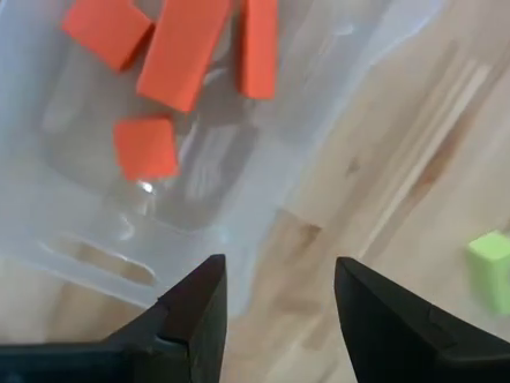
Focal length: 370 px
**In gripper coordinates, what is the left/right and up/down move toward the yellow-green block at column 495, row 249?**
174 mm to the right, 72 mm down

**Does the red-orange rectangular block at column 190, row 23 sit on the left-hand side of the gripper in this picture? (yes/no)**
yes

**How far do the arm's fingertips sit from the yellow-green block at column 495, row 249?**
251 mm

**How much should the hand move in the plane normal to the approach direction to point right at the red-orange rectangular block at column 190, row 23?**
43 mm to the left, 79 mm up

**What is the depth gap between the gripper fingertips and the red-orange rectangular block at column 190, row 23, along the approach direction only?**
100 mm

